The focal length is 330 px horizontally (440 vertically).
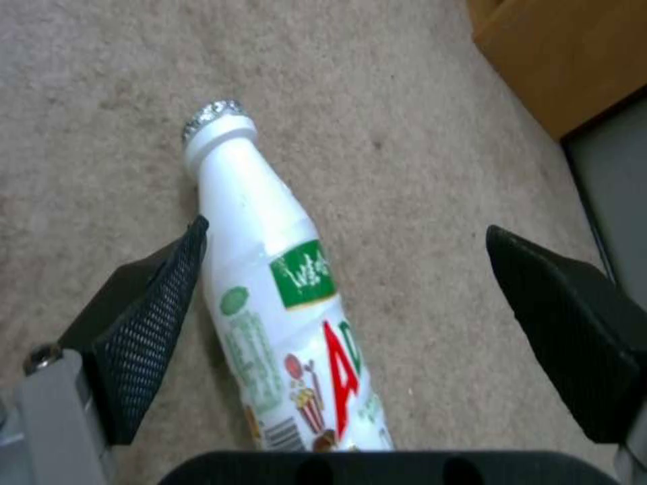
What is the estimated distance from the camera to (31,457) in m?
0.056

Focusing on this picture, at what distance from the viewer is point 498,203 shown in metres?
0.386

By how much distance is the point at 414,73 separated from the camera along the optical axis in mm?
351

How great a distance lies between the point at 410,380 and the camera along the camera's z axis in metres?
0.217

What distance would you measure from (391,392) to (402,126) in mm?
184

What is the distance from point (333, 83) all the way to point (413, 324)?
15.2 centimetres

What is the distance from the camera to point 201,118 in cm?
13.8

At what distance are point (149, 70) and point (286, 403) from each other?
0.145 meters

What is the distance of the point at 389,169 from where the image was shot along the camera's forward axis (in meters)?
0.271

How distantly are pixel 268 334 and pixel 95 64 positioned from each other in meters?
0.130

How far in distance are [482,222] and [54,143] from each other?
353mm

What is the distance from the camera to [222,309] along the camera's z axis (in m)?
0.126

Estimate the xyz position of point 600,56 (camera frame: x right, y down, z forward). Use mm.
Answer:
(451, -228, 523)

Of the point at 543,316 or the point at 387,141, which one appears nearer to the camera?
the point at 543,316

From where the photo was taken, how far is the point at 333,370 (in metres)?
0.121

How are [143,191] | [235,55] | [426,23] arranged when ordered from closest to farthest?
[143,191] → [235,55] → [426,23]

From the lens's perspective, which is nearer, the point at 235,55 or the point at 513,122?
the point at 235,55

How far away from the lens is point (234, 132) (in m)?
0.140

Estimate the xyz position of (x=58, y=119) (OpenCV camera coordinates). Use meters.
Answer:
(-0.113, -0.040, 0.139)

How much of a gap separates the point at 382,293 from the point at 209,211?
0.131 meters

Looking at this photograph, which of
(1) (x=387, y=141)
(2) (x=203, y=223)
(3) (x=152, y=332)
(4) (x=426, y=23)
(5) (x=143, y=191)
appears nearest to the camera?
(3) (x=152, y=332)

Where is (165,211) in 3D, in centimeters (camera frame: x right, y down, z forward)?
(-7.5, -1.1, 15.5)

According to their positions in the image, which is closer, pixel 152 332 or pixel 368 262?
pixel 152 332
